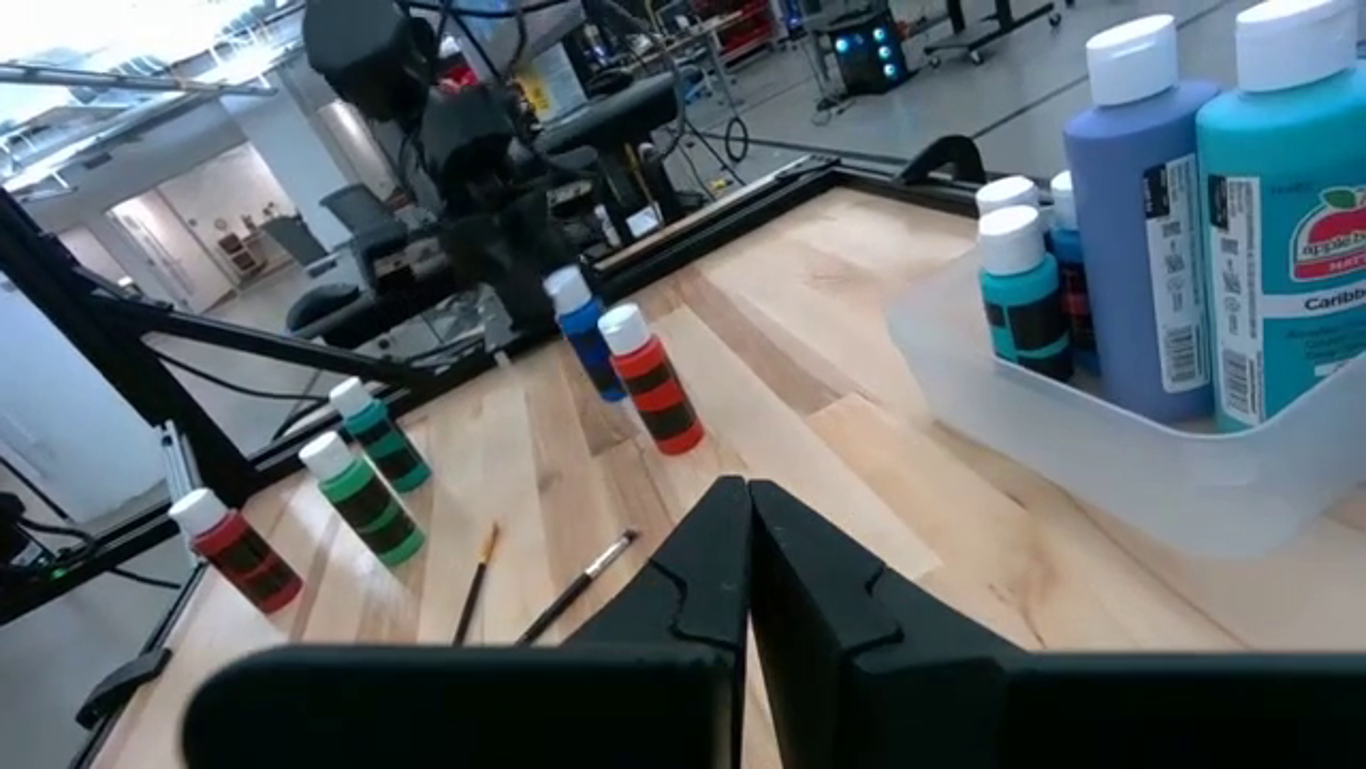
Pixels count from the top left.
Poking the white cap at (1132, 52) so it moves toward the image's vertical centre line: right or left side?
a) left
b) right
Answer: b
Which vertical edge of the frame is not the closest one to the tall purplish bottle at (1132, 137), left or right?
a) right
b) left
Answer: b
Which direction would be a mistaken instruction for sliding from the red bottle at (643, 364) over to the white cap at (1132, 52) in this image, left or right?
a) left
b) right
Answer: a
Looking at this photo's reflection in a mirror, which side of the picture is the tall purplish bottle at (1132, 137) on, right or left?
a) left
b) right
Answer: a
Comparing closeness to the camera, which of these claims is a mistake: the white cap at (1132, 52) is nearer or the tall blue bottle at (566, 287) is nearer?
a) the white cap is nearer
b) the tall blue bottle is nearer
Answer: b
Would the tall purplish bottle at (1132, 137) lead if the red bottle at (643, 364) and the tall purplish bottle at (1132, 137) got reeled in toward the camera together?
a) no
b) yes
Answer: b
